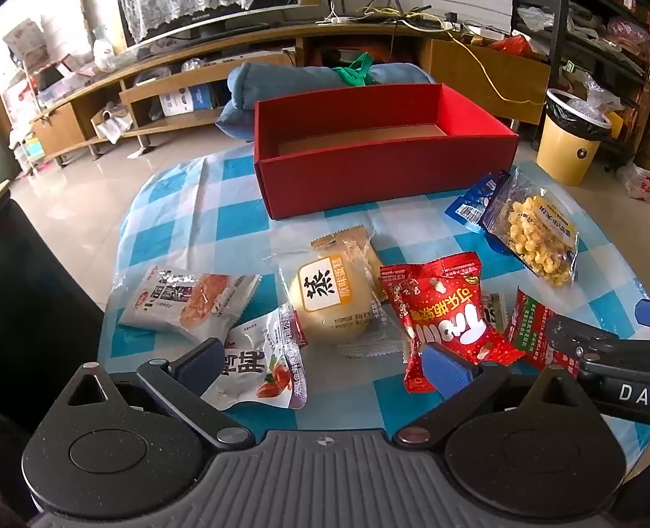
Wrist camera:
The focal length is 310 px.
1. distance from camera to pixel (414, 280)? No need to be exact. Write numbers in words.
Twenty centimetres.
2. Depth reading at the red candy bag at pixel (444, 321)? No need to be exact. Write numbers in words.
Eighteen centimetres.
3. Need depth of pixel (76, 231) from the camera. No need to be exact. Write numbers in words.
Seventy-eight centimetres.
4. Checking: how far is the red chilli at pixel (260, 372) from my camera right now? No need to be exact. Write numbers in words.
Eighteen centimetres.
